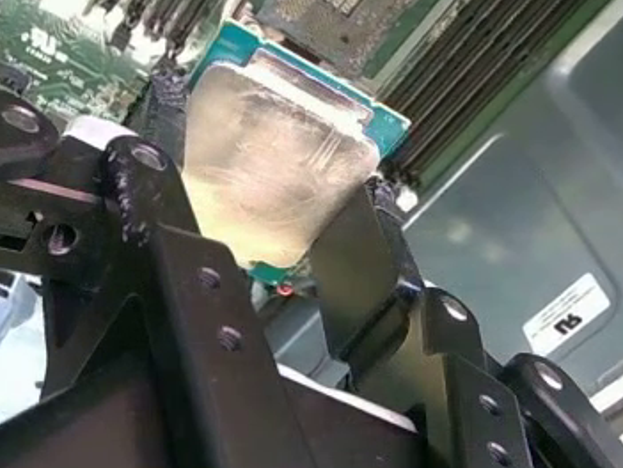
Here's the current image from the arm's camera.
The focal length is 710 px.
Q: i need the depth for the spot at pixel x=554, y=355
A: around 24.2 cm
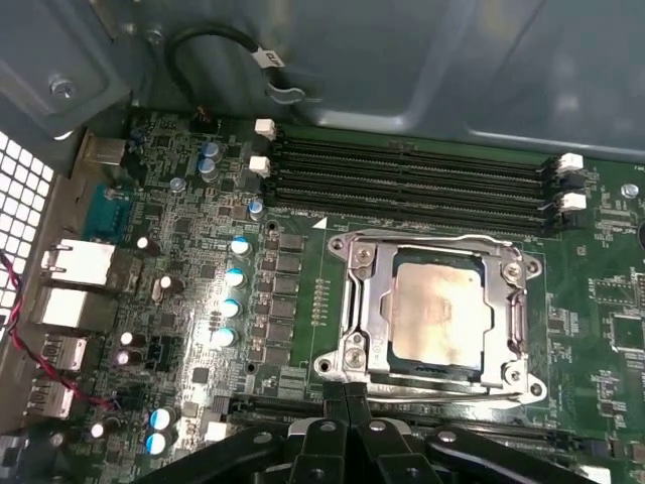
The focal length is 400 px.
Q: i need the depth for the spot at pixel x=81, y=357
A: around 16.1 cm
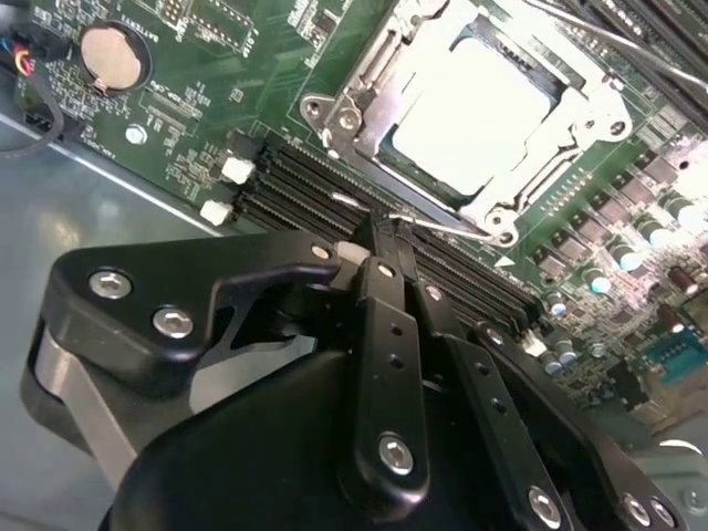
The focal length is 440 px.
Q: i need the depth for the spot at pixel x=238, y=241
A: around 9.8 cm
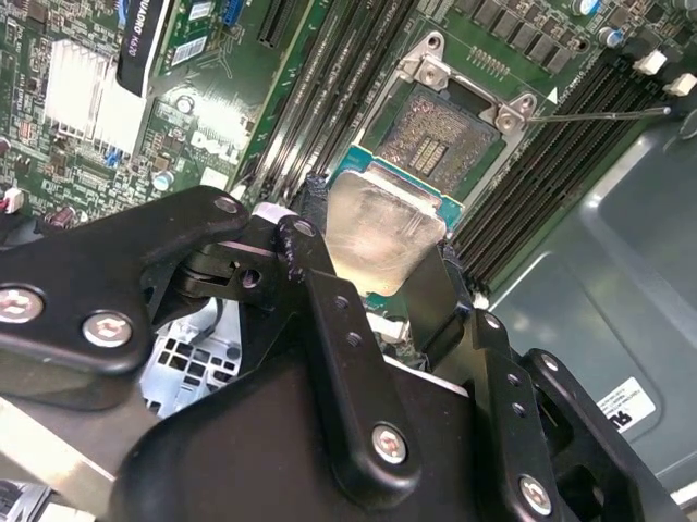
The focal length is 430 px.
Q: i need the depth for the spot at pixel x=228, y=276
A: around 10.4 cm
